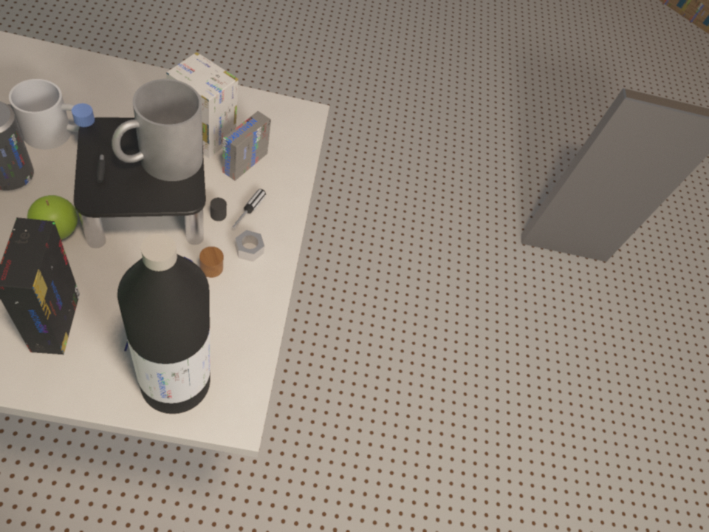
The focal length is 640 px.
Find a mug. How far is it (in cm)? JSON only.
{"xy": [45, 123], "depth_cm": 93.8}
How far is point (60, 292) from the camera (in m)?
0.775
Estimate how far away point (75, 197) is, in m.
0.842
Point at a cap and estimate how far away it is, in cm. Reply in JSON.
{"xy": [218, 209], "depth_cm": 94.6}
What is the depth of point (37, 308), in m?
0.711
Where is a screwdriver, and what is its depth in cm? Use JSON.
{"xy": [251, 205], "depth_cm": 97.7}
